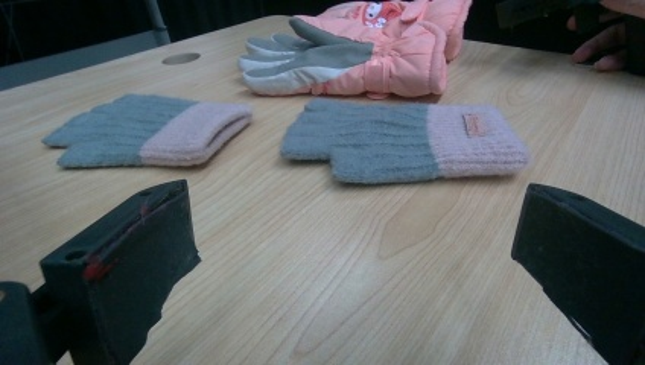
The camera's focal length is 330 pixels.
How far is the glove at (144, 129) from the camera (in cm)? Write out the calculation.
Real size ≈ 15.9 cm
Edges: (53, 131), (242, 128)
Apparent size = sqrt((242 - 53)^2 + (131 - 128)^2) = 189 px
Depth = focal length * real size / apparent size = 330 * 15.9 / 189 = 27.8 cm
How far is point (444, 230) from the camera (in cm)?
17.3
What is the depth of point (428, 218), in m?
0.181
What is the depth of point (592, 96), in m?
0.286
